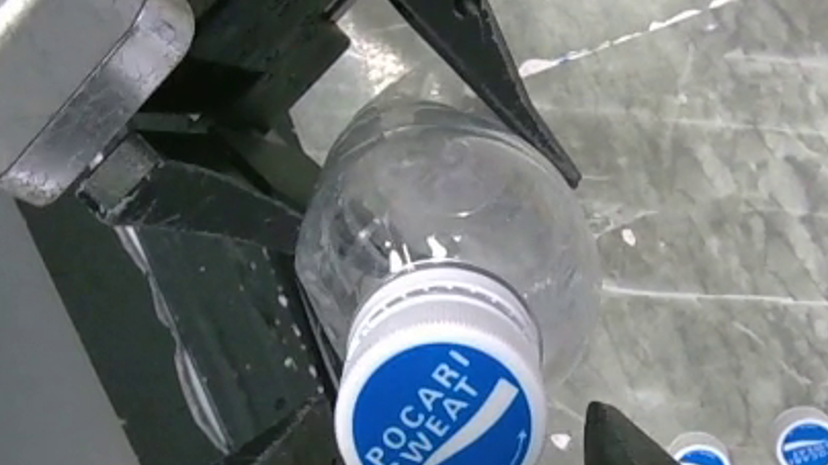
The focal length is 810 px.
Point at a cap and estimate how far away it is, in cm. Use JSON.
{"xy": [439, 420], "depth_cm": 10.8}
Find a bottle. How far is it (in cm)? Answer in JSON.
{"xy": [449, 275], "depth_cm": 12.3}
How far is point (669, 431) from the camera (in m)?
0.391
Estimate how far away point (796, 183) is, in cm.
35.4
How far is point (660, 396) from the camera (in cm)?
38.7
